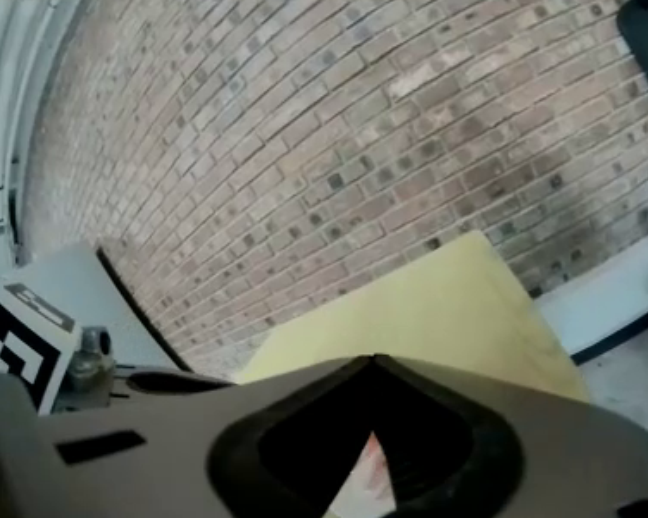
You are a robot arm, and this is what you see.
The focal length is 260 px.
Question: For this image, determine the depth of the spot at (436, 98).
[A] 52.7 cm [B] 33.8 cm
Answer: [A] 52.7 cm

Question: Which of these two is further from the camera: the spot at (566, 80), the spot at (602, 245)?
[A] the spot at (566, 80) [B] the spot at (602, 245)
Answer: [B] the spot at (602, 245)

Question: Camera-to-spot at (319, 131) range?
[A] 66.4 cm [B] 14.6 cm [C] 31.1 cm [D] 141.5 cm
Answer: [A] 66.4 cm

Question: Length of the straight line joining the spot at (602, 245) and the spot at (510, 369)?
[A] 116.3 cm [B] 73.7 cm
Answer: [B] 73.7 cm

